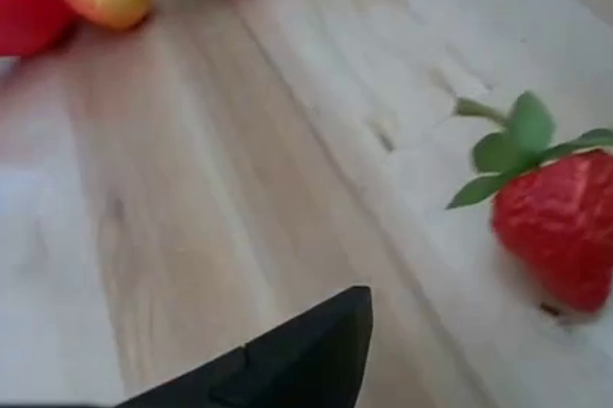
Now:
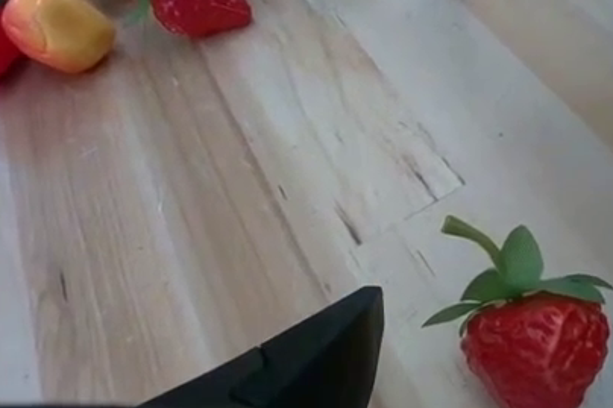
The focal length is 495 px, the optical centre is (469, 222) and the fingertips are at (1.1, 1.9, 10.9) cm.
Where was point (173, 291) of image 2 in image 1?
[218, 205]
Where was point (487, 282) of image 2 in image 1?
[498, 148]
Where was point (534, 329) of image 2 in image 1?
[556, 190]
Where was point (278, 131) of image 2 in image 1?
[309, 61]
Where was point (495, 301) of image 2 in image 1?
[514, 172]
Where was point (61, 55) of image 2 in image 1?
[108, 9]
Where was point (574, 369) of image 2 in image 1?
[603, 218]
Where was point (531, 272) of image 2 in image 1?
[542, 131]
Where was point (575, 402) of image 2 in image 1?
[610, 260]
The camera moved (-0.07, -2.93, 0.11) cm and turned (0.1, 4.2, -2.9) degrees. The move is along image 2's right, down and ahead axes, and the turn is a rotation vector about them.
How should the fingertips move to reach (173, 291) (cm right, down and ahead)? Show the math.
In image 1: (218, 205)
Lens distortion: small
Without the rotation = (218, 205) rotated by (-0.1, -4.2, 2.9) degrees = (172, 191)
Shift in y = 191 - 291 = -100 px
Pixels from centre = 191 - 222 = -31 px
Depth = (focal length * move down - pixels from centre * move ahead) / shift = (495 * (-2.93) - (-31) * 0.11) / (-100) = (-1450.35 - (-3.41)) / (-100) = -1446.94 / (-100) = 14.5 cm
Right of the camera: about -8.8 cm
Down from the camera: about 2.1 cm
Offset = (right, down, depth) - fingertips = (-8.8, 2.1, 14.5) - (1.1, 1.9, 10.9) = (-9.9, 0.2, 3.6) cm
Would the fingertips close on that exact spot? no
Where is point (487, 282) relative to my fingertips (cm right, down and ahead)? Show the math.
In image 1: (498, 148)
Lens distortion: small
Without the rotation = (498, 148) rotated by (-0.1, -4.2, 2.9) degrees = (465, 150)
Shift in y = 150 - 282 = -132 px
Pixels from centre = 150 - 222 = -72 px
Depth = (focal length * move down - pixels from centre * move ahead) / shift = (495 * (-2.93) - (-72) * 0.11) / (-132) = (-1450.35 - (-7.92)) / (-132) = -1442.43 / (-132) = 10.9 cm
Right of the camera = (x - centre x) * depth / focal length = (487 - 469) * 10.9 / 495 = 0.4 cm
Down from the camera = (y - centre y) * depth / focal length = (282 - 222) * 10.9 / 495 = 1.3 cm
Offset = (right, down, depth) - fingertips = (0.4, 1.3, 10.9) - (1.1, 1.9, 10.9) = (-0.7, -0.6, 0.0) cm
Would the fingertips close on that exact spot? yes
